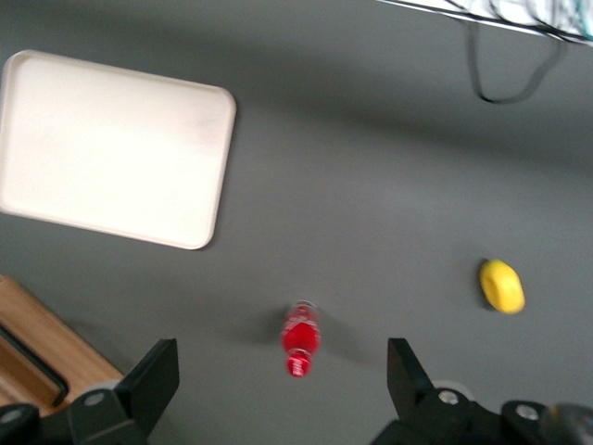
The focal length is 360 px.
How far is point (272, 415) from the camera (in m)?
0.626
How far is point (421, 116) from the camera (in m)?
0.581
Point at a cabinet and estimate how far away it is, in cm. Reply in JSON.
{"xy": [32, 348], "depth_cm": 54.6}
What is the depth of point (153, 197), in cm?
60.1
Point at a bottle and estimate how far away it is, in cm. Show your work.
Pixel: (301, 336)
Edge pixels: (281, 339), (320, 339)
Span in pixels = 320 - 281 = 39 px
Real span: about 5.4 cm
Depth = focal length * real span / span in pixels = 360 * 5.4 / 39 = 49.8 cm
